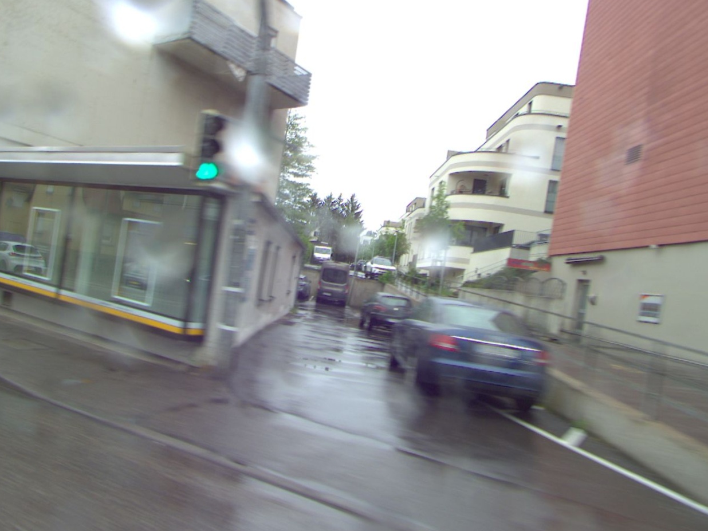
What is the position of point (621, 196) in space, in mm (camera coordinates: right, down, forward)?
(9629, -2388, 21654)

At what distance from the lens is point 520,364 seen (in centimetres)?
759

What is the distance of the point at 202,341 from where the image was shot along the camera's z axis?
7707 millimetres

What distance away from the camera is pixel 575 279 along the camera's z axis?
80.7ft

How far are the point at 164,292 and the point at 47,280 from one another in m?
3.72

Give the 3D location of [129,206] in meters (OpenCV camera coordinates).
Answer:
(-4.05, -1.03, 9.89)

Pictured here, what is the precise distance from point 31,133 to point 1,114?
29.1 inches

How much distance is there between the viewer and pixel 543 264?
27303 mm

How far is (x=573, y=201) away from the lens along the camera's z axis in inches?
1022

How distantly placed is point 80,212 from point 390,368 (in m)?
6.91

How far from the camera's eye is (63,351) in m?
7.96

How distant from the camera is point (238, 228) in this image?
7.36 metres

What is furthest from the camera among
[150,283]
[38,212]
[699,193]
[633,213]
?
[633,213]

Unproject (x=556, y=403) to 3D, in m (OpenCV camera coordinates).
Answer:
(2.96, 1.97, 8.61)

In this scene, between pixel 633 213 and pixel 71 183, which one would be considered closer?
pixel 71 183

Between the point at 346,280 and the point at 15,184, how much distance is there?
26.9 meters

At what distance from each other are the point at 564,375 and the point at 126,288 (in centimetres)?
768

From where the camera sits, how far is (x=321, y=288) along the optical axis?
36.3m

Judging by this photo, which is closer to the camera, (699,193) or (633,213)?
(699,193)

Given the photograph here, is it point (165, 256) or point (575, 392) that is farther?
point (165, 256)

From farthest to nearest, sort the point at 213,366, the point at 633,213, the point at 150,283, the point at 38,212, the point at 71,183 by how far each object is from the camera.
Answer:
the point at 633,213 → the point at 38,212 → the point at 71,183 → the point at 150,283 → the point at 213,366

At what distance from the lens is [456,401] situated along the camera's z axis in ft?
27.3

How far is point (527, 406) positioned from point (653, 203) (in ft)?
45.8
